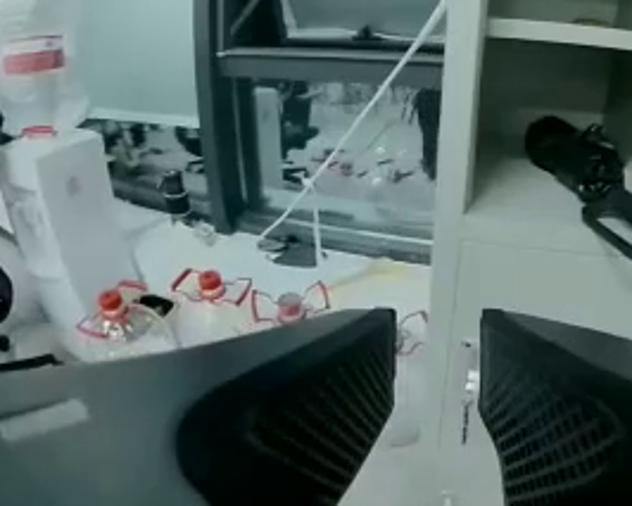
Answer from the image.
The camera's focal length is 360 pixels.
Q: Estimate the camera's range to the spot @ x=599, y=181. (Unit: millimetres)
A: 316
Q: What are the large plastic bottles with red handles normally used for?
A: Holding water or other liquids
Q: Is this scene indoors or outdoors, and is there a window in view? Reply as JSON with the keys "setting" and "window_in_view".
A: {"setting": "indoors", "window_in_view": true}
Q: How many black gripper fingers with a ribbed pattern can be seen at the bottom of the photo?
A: There are two black gripper fingers.
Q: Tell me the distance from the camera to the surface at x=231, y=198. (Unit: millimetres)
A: 1487
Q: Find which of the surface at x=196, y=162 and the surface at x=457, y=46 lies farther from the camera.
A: surface at x=196, y=162
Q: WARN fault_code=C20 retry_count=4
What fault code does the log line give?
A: The fault code is C20.
